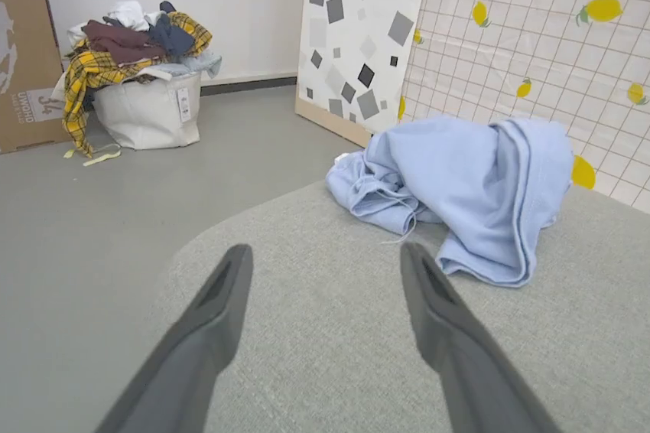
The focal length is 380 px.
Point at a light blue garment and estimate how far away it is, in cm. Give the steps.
Position in the image: (450, 170)
Edges: (339, 161), (557, 211)
Size in pixels = √((557 − 339)² + (211 − 161)²) = 224 px
Physical size ≈ 20.2 cm
Distance = focal length × physical size / size in pixels = 380 × 20.2 / 224 = 34.3 cm
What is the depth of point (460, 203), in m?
0.321
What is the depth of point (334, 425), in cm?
21.3
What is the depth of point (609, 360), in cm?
24.0
